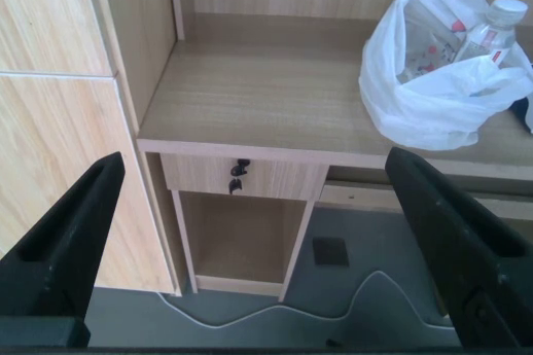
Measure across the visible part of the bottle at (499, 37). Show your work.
Physical size ≈ 4.8 cm
Endpoints: (476, 25), (512, 45)
Size in pixels = √((512 - 476)² + (45 - 25)²) = 41 px
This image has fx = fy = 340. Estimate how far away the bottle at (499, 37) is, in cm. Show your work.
Distance = focal length × physical size / size in pixels = 340 × 4.8 / 41 = 39.8 cm
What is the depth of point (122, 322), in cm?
89.4
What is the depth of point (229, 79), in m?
0.586
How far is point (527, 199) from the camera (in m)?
0.555
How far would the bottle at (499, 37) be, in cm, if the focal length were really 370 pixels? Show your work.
Distance = focal length × physical size / size in pixels = 370 × 4.8 / 41 = 43.3 cm
